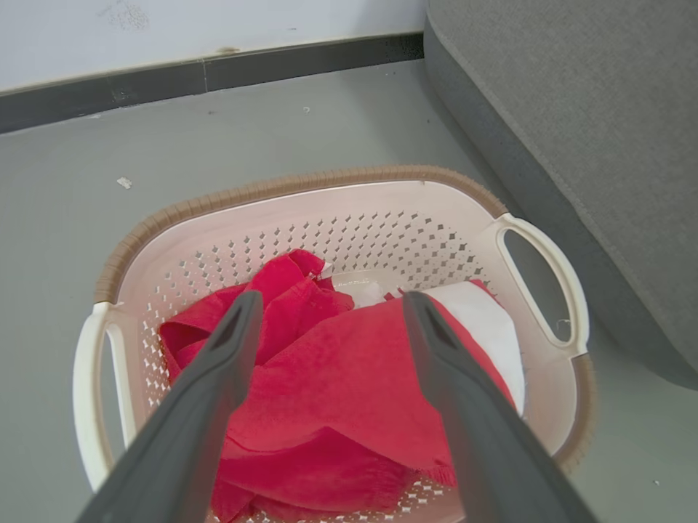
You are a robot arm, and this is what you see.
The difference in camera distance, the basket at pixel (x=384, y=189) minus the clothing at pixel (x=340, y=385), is 7.5 centimetres.
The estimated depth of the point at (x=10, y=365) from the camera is 28.5 centimetres.
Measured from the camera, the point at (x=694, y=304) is 29.0 centimetres away.
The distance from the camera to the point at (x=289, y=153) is 44.1 centimetres.
